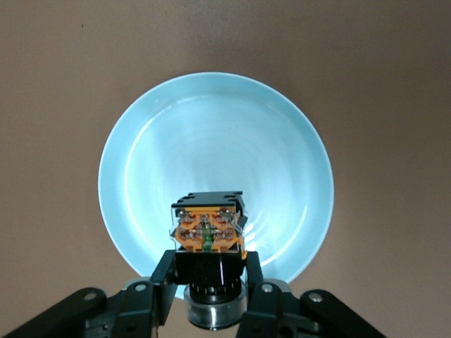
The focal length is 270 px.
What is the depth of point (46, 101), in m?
0.239
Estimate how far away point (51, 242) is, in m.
0.258
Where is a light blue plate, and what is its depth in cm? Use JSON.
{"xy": [204, 132], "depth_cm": 22.2}
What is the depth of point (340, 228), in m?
0.227
